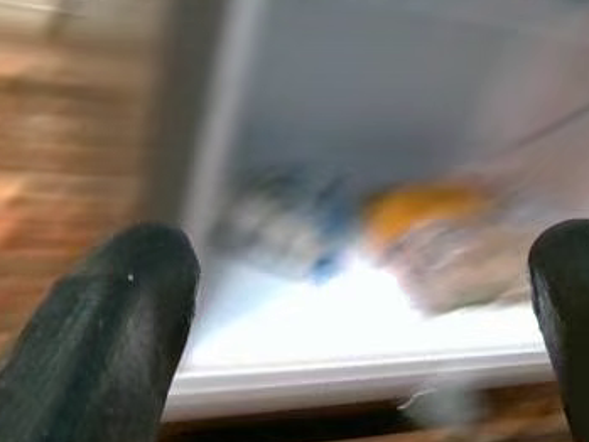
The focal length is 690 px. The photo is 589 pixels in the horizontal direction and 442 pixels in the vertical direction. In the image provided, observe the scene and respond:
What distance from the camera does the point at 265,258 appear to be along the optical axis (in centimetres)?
44.9

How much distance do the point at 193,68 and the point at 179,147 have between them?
0.035m

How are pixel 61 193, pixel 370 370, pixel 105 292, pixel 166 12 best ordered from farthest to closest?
pixel 61 193, pixel 370 370, pixel 166 12, pixel 105 292

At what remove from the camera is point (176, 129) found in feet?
0.893

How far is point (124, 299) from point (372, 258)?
409 mm

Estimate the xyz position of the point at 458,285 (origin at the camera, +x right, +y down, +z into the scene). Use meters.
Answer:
(0.107, 0.042, 0.450)

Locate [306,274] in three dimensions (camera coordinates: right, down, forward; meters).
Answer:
(0.008, 0.034, 0.448)

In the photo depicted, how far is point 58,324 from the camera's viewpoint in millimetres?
69

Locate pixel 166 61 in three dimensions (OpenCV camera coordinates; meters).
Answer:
(-0.050, -0.062, 0.264)

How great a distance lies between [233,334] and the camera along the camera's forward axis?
388 millimetres

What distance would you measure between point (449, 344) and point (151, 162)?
23.7 cm

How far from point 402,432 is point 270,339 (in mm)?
102

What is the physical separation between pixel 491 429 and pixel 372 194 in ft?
0.611

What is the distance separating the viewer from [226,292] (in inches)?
16.31

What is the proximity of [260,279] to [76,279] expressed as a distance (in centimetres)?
35.6

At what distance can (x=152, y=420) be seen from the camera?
0.276ft

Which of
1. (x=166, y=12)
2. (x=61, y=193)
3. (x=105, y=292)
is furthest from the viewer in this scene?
(x=61, y=193)

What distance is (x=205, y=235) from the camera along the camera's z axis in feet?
1.024

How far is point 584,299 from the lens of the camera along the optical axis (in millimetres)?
84

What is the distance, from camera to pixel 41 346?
0.219 feet

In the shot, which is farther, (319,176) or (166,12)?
(319,176)

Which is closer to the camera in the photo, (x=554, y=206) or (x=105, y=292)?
(x=105, y=292)
